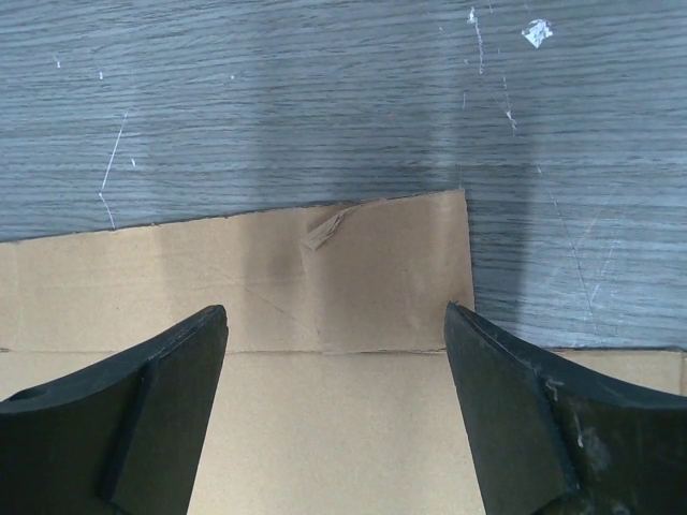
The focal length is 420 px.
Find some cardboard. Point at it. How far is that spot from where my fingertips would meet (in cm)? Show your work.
Where the fingertips would meet: at (331, 313), depth ≈ 14.9 cm
Cardboard: at (132, 281), depth ≈ 18.8 cm
Ahead = object depth − fingertip depth = 18.8 − 14.9 = 3.9 cm
Right of the fingertips ≈ -9.0 cm
Down from the fingertips ≈ -0.9 cm
Total distance = √(ahead² + right² + down²) = √(3.9² + (-9.0)² + (-0.9)²) = 9.8 cm
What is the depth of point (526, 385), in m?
0.09
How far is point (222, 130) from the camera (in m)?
0.16
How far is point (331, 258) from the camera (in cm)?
16.0
